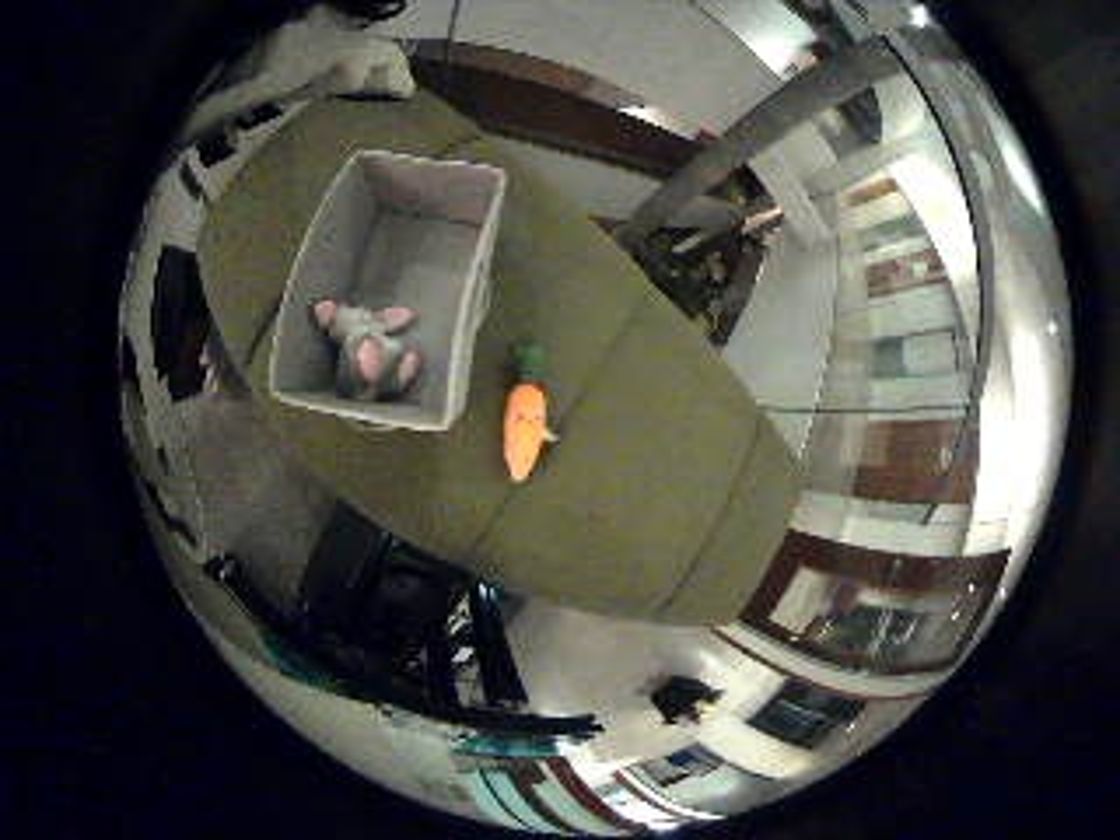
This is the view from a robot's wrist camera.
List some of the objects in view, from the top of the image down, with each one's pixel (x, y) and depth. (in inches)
- gray plush mouse: [376, 362], 10.6 in
- orange carrot toy: [526, 428], 15.3 in

